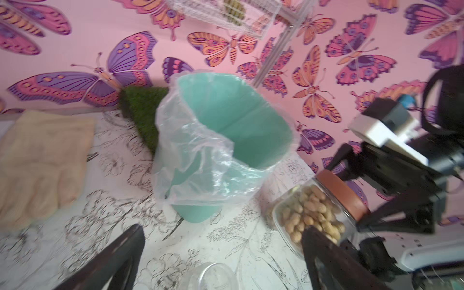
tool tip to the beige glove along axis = 21.6 cm.
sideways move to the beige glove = Left: 36.8 cm.
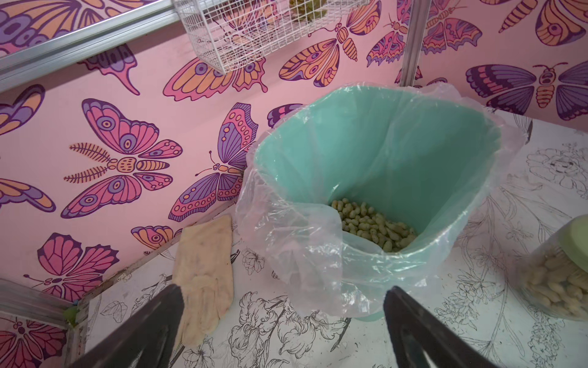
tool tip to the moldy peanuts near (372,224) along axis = 26.5 cm.
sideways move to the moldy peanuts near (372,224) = Right: 17.5 cm.
